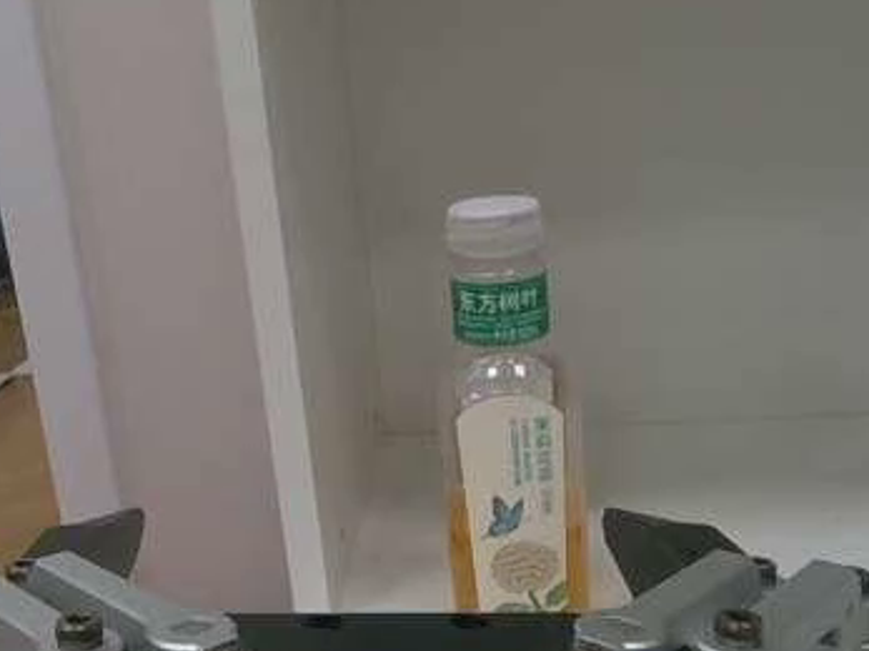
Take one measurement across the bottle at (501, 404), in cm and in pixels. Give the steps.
Actual span ~ 5.1 cm
Edge pixels: (444, 408), (569, 401)
Span in the image = sqrt((569 - 444)**2 + (408 - 401)**2) = 125 px
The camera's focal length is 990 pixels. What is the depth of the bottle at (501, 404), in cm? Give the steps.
Depth = focal length * actual span / span in the image = 990 * 5.1 / 125 = 40.4 cm
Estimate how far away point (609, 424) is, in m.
0.67
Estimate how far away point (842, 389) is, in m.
0.64
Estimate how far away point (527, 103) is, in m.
0.62
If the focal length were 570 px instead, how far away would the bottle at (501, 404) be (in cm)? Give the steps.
Depth = focal length * actual span / span in the image = 570 * 5.1 / 125 = 23.3 cm
